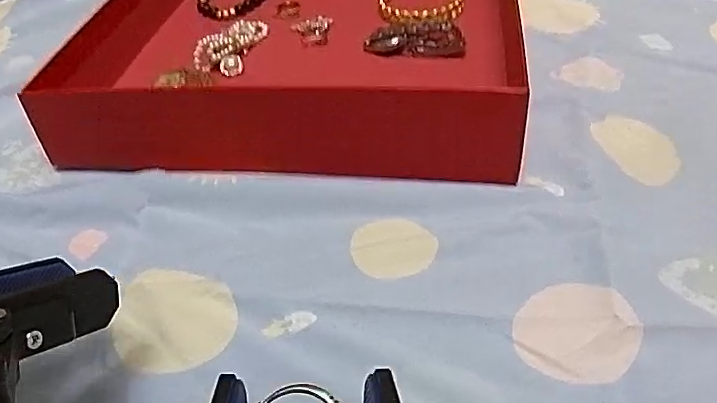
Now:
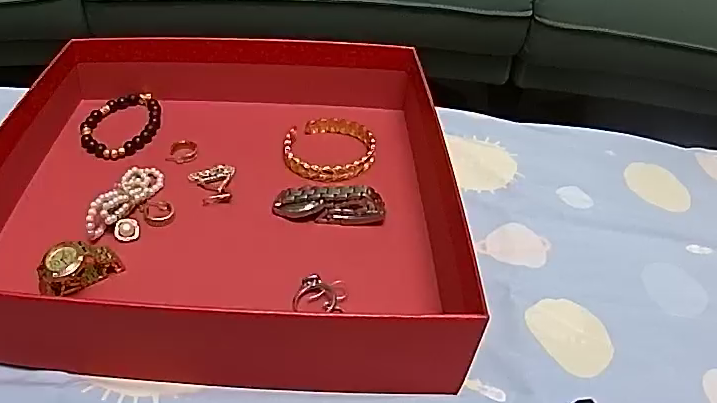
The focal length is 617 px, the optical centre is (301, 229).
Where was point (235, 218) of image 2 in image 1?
[329, 54]
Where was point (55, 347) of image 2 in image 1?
[153, 144]
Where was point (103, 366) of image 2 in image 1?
[194, 162]
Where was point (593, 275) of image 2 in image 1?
[667, 103]
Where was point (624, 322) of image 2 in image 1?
[695, 143]
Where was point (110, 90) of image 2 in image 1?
out of view
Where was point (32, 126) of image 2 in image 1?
out of view
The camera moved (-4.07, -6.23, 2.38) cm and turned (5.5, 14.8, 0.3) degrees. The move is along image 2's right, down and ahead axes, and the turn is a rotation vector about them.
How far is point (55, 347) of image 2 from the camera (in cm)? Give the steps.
Match in image 1: (153, 144)
Lens distortion: too large to triangulate
Depth ~ 23.2 cm
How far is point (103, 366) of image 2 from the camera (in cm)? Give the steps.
Match in image 1: (194, 162)
Lens distortion: too large to triangulate
Depth ~ 23.9 cm
